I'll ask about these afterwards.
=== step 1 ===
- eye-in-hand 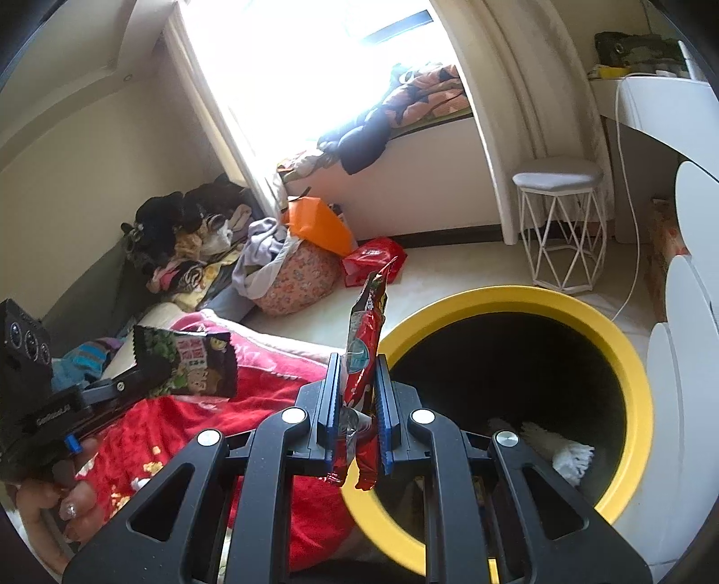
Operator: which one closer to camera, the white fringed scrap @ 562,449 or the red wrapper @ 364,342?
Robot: the red wrapper
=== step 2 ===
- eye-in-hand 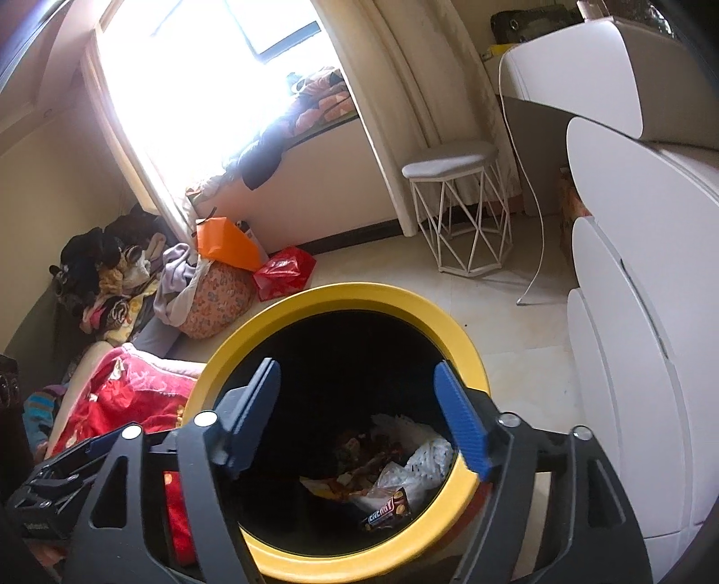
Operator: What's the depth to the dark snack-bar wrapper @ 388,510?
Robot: ~18.2 cm
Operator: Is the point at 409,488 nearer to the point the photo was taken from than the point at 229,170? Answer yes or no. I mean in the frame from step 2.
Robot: yes
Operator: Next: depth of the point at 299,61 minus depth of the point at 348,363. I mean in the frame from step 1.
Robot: ~126.1 cm
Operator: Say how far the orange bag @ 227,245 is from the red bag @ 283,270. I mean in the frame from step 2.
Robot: ~35.3 cm
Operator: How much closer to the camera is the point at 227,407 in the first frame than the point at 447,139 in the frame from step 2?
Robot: 59.4 cm
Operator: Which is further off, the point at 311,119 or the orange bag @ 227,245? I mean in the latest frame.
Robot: the orange bag @ 227,245
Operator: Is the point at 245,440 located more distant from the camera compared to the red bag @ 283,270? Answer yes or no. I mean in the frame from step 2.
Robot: no
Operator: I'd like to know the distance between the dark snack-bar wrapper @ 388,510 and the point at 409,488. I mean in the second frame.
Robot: ~2.8 cm
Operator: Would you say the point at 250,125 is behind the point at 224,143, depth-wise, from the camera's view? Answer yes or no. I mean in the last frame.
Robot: no
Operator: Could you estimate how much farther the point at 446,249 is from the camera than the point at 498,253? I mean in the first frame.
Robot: ~23.3 cm
